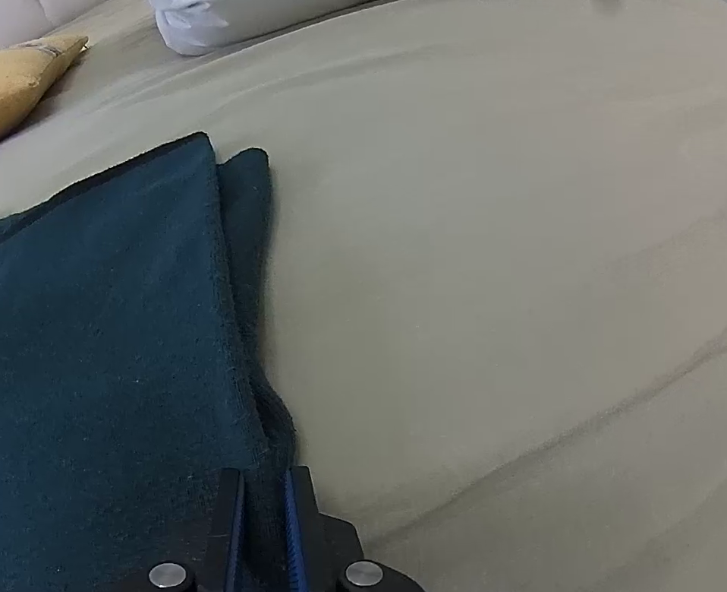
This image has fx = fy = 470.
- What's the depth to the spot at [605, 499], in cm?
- Approx. 11.7 cm
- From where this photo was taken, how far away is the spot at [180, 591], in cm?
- Approx. 6.3 cm
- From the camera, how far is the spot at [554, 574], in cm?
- Approx. 10.6 cm
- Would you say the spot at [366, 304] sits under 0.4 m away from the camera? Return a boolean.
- True
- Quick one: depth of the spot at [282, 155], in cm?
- Approx. 24.5 cm
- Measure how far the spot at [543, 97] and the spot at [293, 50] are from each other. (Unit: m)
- Approx. 0.204 m
